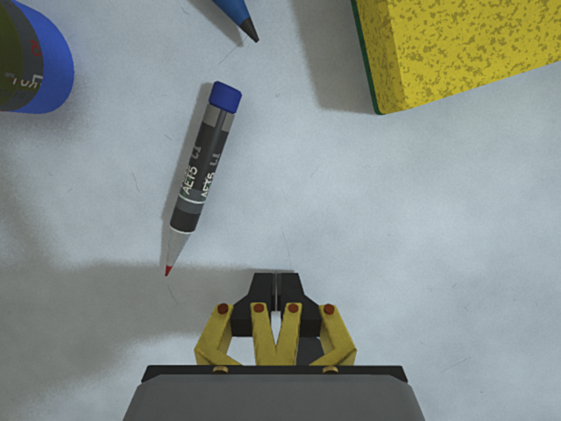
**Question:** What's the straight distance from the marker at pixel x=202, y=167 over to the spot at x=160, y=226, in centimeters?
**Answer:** 4.4 centimeters

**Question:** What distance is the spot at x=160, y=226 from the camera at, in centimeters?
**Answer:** 13.5 centimeters

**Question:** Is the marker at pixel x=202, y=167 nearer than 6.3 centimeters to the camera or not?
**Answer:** No

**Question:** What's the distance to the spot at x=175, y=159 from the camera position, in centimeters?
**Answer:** 12.6 centimeters

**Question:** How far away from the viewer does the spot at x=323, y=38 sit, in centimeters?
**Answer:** 10.9 centimeters

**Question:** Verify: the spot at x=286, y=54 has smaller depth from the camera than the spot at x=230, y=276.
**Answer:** Yes

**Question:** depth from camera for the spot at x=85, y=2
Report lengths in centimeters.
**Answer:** 11.0 centimeters

